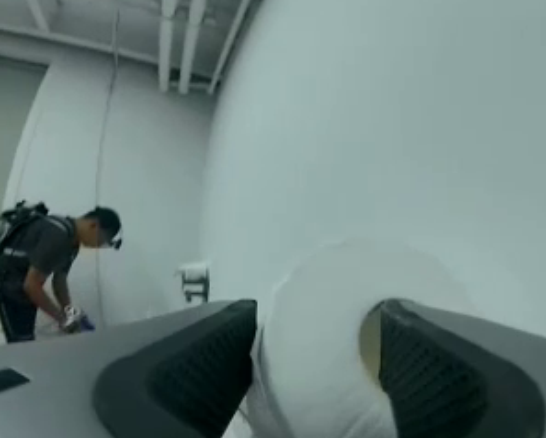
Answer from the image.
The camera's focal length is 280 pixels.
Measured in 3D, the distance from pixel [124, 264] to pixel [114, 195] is 1.8ft.
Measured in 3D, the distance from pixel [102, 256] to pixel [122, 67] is 5.5ft.
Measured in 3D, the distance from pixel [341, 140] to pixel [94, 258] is 7.5ft.
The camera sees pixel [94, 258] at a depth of 6.7ft.
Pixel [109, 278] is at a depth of 6.8ft.
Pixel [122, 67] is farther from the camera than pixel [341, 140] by 6.2ft.
